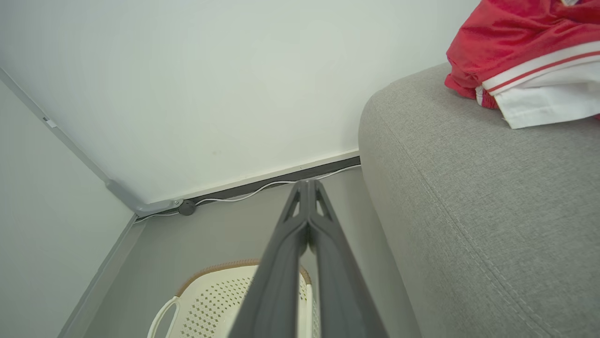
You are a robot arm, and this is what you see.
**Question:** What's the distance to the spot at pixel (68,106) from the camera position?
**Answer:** Approximately 0.674 m

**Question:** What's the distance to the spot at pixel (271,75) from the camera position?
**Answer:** Approximately 0.622 m

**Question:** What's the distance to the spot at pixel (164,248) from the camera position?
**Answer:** Approximately 0.783 m

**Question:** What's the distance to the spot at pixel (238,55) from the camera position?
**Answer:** Approximately 0.592 m

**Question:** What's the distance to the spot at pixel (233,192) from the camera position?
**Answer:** Approximately 0.874 m

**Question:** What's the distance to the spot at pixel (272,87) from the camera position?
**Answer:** Approximately 0.643 m

